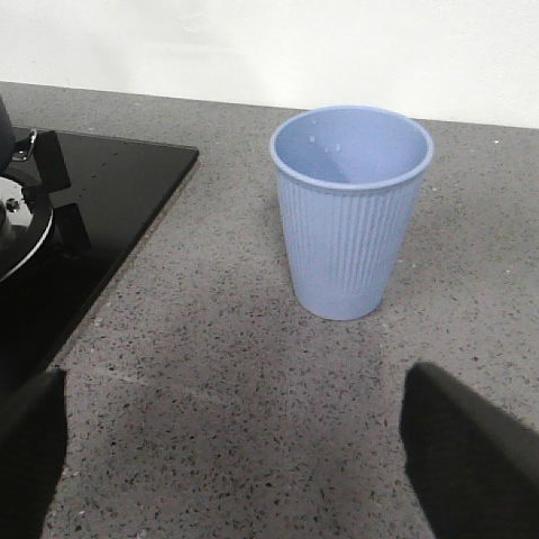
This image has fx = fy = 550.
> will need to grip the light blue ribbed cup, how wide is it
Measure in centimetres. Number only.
7.0
